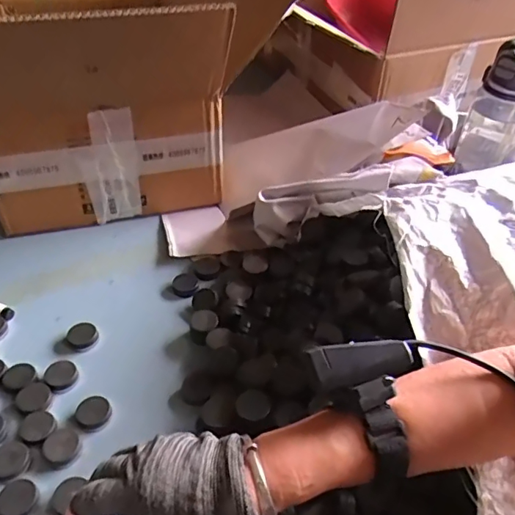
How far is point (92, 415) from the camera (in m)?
0.501
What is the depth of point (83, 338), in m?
0.572
